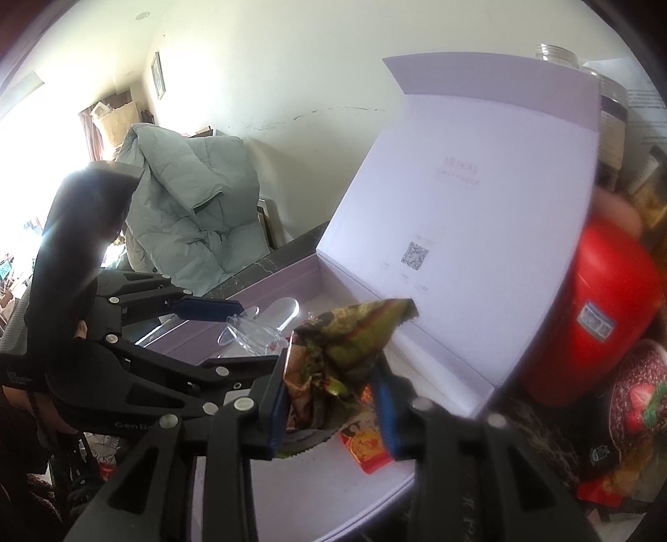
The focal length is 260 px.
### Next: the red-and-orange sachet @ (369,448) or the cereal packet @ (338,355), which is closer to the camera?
The cereal packet.

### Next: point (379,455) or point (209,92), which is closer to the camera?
Point (379,455).

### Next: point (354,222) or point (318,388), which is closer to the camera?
Point (318,388).

